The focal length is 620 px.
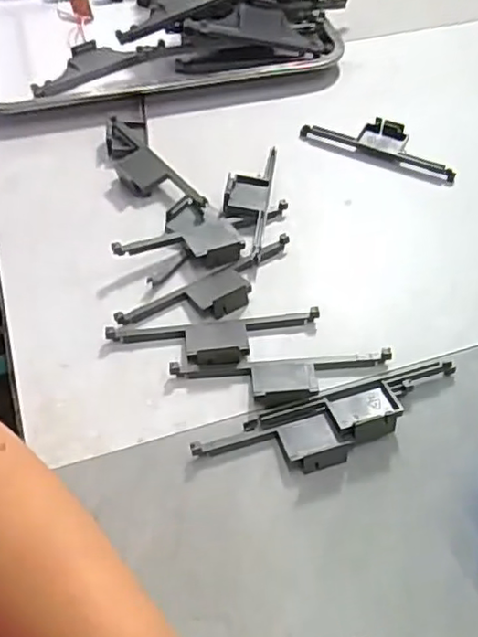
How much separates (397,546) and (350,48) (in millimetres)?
523

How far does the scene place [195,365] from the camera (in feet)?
1.295

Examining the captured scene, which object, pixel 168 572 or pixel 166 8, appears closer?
pixel 168 572

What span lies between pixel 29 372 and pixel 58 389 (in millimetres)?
24

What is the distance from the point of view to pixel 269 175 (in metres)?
0.517

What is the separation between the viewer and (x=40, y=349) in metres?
0.411

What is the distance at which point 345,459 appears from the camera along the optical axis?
353 mm

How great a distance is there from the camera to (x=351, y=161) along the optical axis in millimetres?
542

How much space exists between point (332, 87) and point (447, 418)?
384 millimetres

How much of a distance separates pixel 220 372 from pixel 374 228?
18.7 cm

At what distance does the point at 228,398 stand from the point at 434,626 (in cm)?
17.3

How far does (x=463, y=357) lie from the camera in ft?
1.317

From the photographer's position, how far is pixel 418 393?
0.382 metres

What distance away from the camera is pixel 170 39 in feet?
2.074

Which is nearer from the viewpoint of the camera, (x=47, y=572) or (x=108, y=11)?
(x=47, y=572)

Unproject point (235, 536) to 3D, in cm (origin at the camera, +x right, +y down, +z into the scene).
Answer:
(-0.2, 11.7, 32.5)

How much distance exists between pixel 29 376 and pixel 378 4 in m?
0.563

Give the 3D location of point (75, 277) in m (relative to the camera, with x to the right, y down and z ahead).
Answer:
(-0.116, -0.028, 0.456)

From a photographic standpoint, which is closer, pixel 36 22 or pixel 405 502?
pixel 405 502

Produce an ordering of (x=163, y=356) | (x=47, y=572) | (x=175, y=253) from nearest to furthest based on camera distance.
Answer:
1. (x=47, y=572)
2. (x=163, y=356)
3. (x=175, y=253)

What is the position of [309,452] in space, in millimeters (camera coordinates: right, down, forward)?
(40, 76, 344)

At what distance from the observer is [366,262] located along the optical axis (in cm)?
46.8

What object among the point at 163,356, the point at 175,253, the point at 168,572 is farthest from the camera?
the point at 175,253
